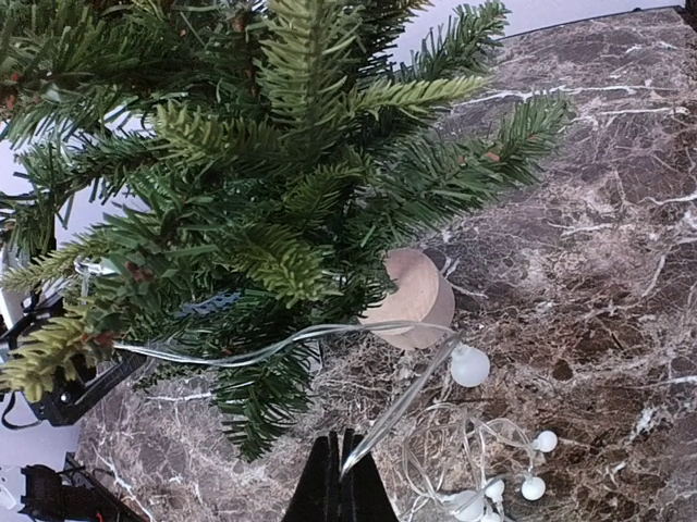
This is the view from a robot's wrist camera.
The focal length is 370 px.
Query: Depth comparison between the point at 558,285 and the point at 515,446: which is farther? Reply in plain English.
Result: The point at 558,285 is farther.
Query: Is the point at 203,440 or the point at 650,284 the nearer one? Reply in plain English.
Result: It's the point at 650,284.
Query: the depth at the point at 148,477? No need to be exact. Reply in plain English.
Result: The depth is 419 mm.
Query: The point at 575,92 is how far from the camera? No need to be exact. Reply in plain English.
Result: The point at 575,92 sits about 338 mm away.
